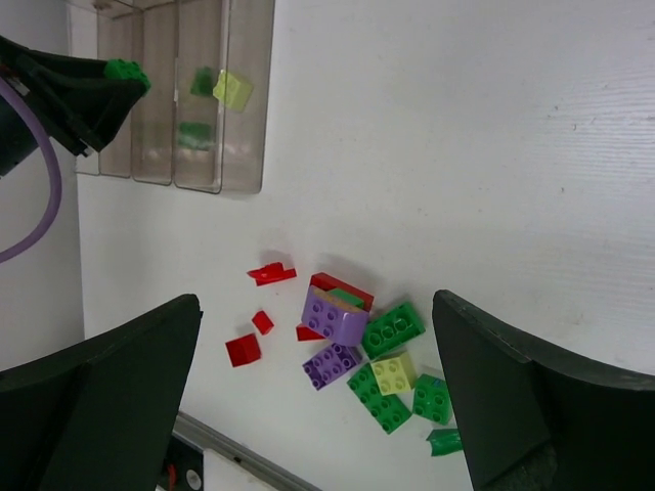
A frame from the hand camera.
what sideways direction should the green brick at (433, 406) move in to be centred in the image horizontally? left
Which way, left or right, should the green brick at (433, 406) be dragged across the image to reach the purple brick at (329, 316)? left
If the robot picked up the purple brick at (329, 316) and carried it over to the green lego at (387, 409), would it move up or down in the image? down
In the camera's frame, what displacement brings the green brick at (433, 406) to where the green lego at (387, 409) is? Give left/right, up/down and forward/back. left 34 mm, down 17 mm, forward 36 mm
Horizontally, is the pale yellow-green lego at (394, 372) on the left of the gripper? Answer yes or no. no
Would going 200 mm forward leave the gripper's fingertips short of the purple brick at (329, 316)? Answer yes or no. no
